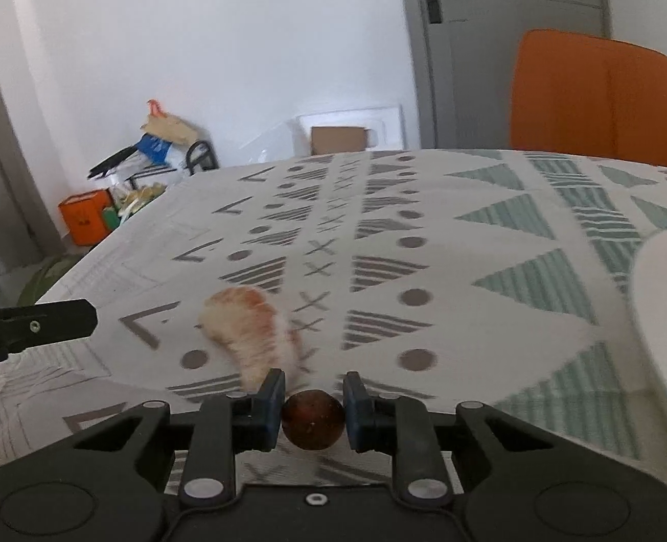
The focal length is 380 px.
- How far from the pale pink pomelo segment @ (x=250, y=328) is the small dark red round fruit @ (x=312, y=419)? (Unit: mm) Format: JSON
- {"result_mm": 96}
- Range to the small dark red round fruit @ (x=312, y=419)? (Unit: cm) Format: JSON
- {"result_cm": 11.7}
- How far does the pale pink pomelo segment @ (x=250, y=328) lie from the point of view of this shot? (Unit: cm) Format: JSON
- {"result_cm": 20.3}
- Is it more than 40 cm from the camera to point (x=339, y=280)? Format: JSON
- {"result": false}
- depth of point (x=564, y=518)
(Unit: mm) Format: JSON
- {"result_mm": 42}
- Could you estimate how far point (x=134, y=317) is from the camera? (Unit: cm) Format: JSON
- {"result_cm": 24.5}
